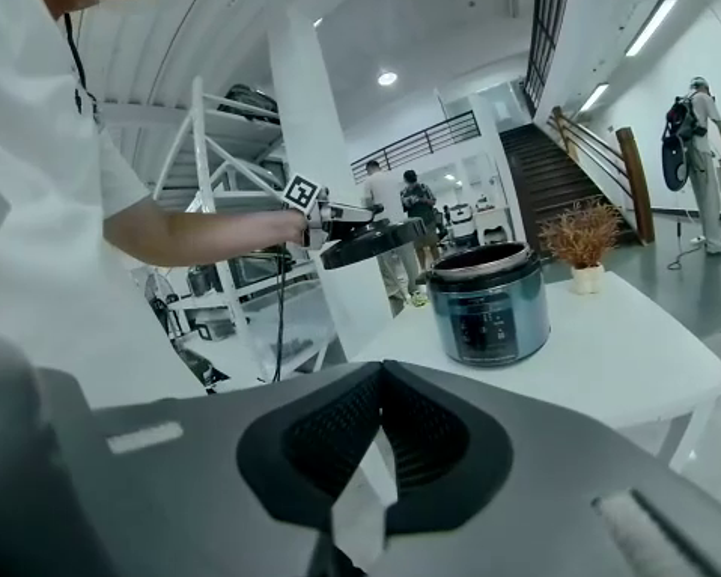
How long would a straight line from the surface at column 184, row 167 to the surface at column 563, row 186 be? Tell me briefly.
They're about 4.48 m apart.
Distance to the surface at column 426, row 174 exceeds distance to the surface at column 274, row 317 by how much? Tell me briefly.
Just about 4.86 m.
The surface at column 381, row 65 vs the surface at column 562, row 357: is the first one farther from the camera?
Yes.
